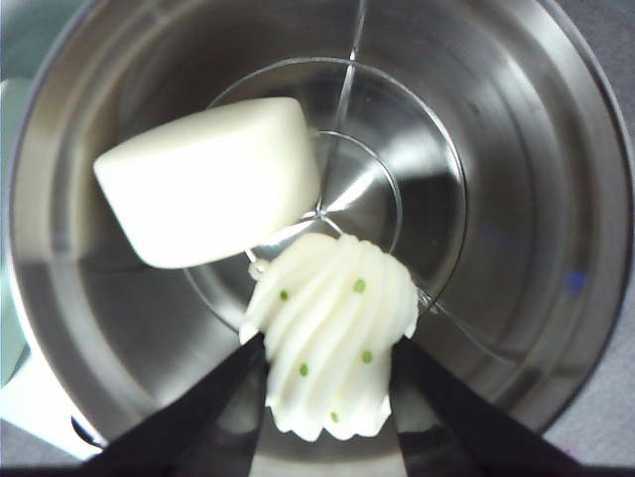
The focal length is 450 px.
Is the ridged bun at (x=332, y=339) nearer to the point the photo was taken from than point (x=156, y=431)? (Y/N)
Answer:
N
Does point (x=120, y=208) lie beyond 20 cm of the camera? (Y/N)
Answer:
N
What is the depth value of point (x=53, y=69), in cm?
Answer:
9.8 cm
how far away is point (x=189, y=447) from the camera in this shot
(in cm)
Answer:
7.1 cm
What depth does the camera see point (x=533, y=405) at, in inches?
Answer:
4.9 in
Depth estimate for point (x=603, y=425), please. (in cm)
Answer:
26.7 cm
